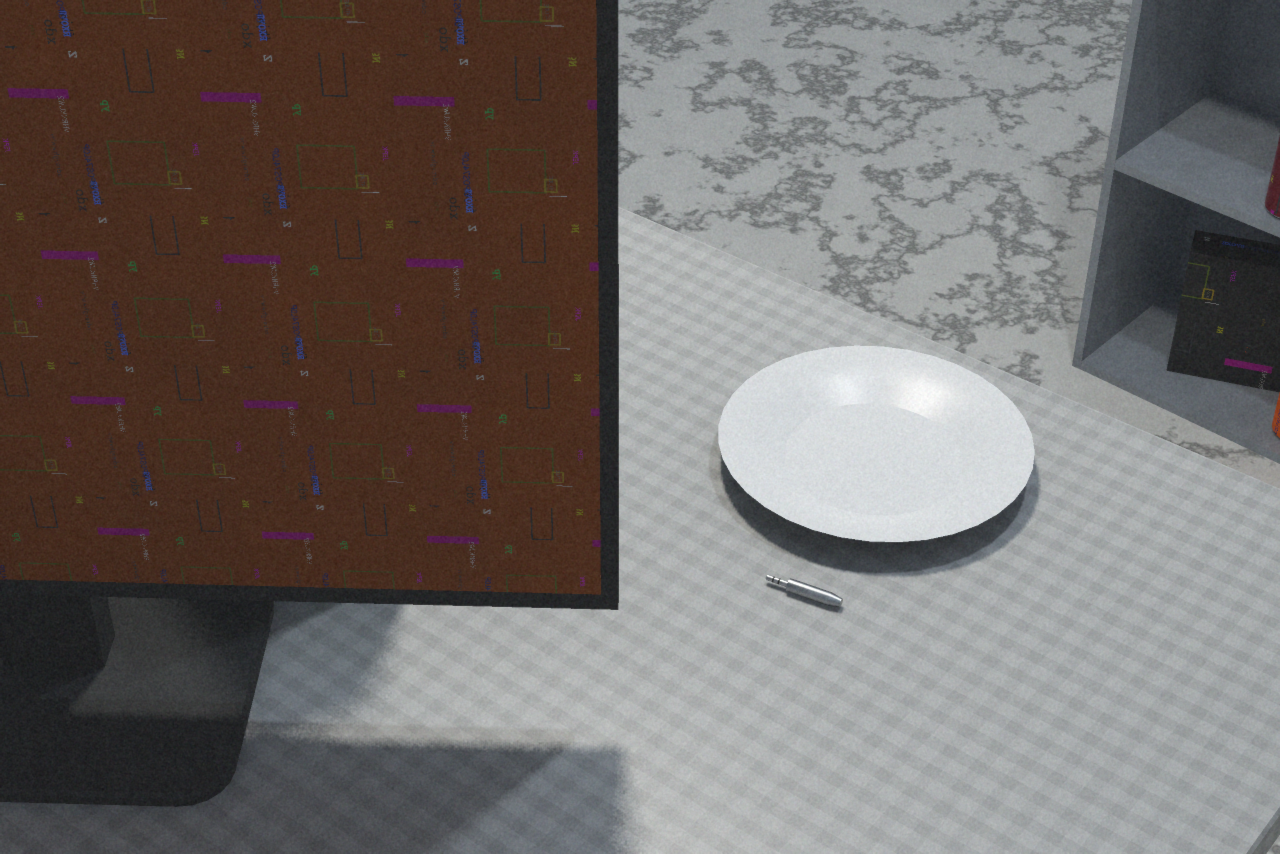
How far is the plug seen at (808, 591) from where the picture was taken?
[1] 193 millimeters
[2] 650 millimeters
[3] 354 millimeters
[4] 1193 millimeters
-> 4
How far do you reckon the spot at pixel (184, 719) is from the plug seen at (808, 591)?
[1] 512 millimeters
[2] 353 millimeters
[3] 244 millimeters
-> 2
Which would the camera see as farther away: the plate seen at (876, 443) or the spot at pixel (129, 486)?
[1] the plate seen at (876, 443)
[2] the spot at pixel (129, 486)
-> 1
